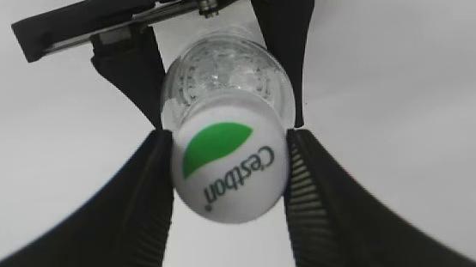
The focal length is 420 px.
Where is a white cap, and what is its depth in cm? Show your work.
Location: (229, 155)
Edges: (230, 98), (230, 222)
Apparent size = 222 - 98 = 124 px
Physical size ≈ 3.0 cm
Depth = focal length × physical size / apparent size = 420 × 3.0 / 124 = 10.2 cm
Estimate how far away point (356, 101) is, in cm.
28.7
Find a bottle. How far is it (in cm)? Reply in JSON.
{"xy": [229, 106], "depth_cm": 10.2}
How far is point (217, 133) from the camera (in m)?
0.101
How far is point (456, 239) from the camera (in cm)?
29.6
